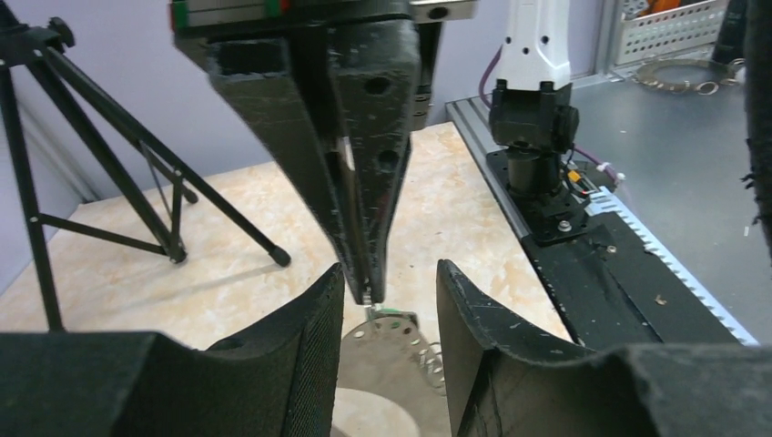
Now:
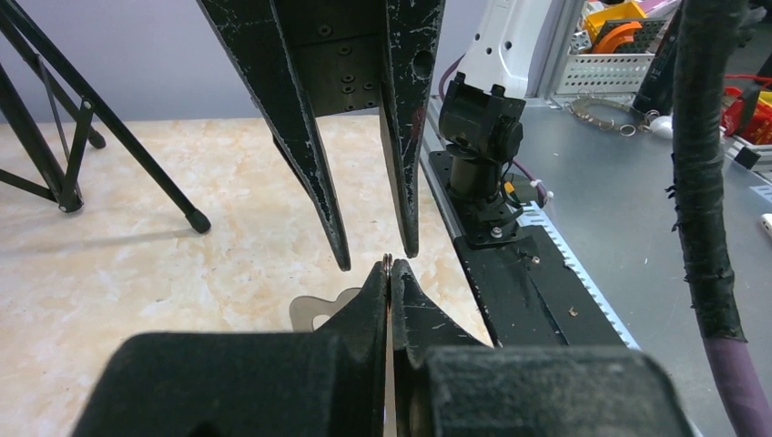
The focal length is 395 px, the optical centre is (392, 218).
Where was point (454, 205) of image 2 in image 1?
[517, 204]
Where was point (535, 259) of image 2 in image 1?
[611, 249]
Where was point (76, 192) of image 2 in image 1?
[180, 245]
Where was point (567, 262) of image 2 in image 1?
[648, 247]
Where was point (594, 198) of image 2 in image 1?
[673, 171]
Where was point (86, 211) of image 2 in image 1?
[190, 260]
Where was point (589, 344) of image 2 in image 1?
[684, 334]
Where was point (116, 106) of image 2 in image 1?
[198, 166]
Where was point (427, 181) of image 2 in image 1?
[487, 184]
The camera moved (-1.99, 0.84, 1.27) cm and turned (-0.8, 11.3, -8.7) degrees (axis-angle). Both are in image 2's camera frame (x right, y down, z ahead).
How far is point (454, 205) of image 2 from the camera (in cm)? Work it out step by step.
Same point in image 1: (517, 204)
Lens distortion: small
With the camera's turn undone = (517, 204) rotated by (0.8, -11.3, 8.7) degrees = (437, 212)
Shift in x = 437 - 454 = -17 px
Pixels from centre = 437 - 392 = 45 px
Depth = (focal length * move right - pixels from centre * move ahead) / shift = (395 * (-1.99) - 45 * 1.27) / (-17) = (-786.05 - 57.15) / (-17) = -843.2 / (-17) = 49.6 cm
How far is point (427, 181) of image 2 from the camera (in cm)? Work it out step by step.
Same point in image 1: (487, 184)
Lens distortion: small
With the camera's turn undone = (487, 184) rotated by (0.8, -11.3, 8.7) degrees = (412, 188)
Shift in x = 412 - 427 = -15 px
Pixels from centre = 412 - 392 = 20 px
Depth = (focal length * move right - pixels from centre * move ahead) / shift = (395 * (-1.99) - 20 * 1.27) / (-15) = (-786.05 - 25.4) / (-15) = -811.45 / (-15) = 54.1 cm
